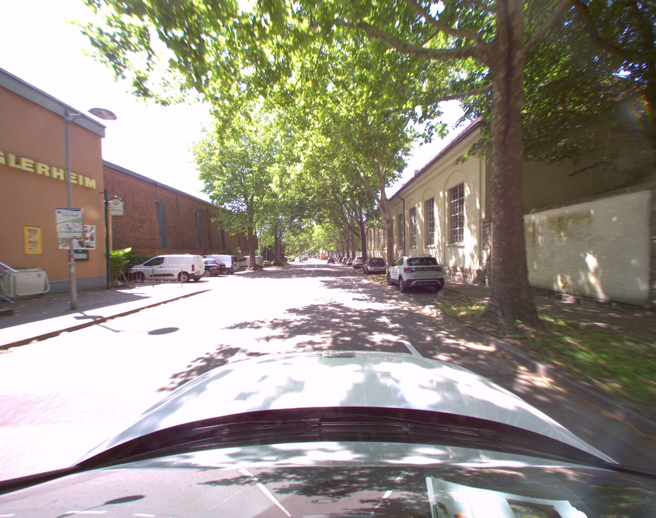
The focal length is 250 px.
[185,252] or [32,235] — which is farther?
[185,252]

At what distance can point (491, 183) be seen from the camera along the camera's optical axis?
480 centimetres

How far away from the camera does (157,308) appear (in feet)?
27.0

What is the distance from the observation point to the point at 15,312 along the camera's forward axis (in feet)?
21.1

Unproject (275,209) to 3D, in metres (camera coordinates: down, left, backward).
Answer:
(-4.84, 5.86, -25.12)

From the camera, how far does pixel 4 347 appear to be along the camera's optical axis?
4.35 metres

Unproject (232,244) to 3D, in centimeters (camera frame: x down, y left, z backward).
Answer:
(-182, 1396, -3426)

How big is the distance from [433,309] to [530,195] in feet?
28.2

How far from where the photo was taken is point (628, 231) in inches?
221

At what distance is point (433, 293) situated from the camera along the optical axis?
990 centimetres

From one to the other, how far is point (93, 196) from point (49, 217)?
2188mm

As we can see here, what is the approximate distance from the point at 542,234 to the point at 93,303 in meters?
15.1

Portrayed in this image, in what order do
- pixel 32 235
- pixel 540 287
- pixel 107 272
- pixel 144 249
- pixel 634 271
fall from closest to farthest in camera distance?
pixel 634 271
pixel 540 287
pixel 32 235
pixel 107 272
pixel 144 249

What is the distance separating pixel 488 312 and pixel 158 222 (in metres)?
23.8

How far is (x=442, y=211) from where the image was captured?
15.2 meters

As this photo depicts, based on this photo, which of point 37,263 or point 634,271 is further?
point 37,263

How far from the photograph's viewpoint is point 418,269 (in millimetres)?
10028

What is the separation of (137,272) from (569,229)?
828 inches

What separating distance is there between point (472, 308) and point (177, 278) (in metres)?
16.5

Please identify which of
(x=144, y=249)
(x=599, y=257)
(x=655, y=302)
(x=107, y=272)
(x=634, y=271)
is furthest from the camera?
(x=144, y=249)

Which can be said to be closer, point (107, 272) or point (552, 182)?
point (552, 182)

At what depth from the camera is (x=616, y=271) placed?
5865 millimetres

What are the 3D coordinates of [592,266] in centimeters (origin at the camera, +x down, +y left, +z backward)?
(23, -680, -643)
